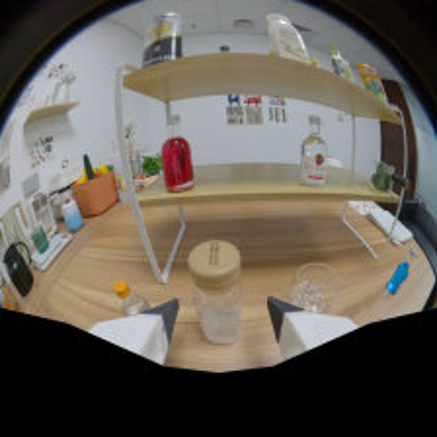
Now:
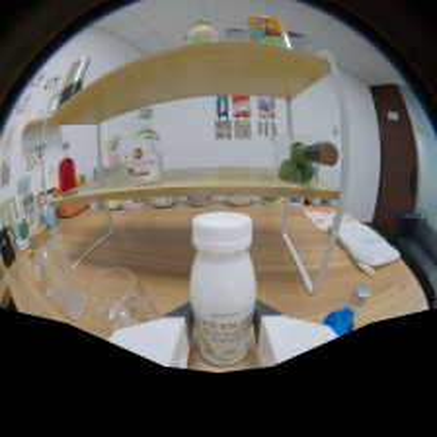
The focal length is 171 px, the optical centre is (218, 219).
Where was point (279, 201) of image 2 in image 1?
hidden
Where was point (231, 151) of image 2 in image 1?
[243, 136]
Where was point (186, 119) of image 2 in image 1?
[196, 105]
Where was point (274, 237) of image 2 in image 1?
[337, 221]
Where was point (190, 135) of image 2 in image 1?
[201, 121]
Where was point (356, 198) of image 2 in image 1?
hidden
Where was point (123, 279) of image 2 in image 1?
[303, 273]
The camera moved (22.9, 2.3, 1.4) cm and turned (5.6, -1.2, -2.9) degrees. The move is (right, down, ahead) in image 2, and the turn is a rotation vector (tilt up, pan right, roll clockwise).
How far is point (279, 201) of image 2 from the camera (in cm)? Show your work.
In image 1: hidden, so can't triangulate
Depth by eye ≈ 61.6 cm
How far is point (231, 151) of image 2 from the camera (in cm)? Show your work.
In image 1: (243, 136)
Lens distortion: too large to triangulate
Depth by eye ≈ 185.9 cm
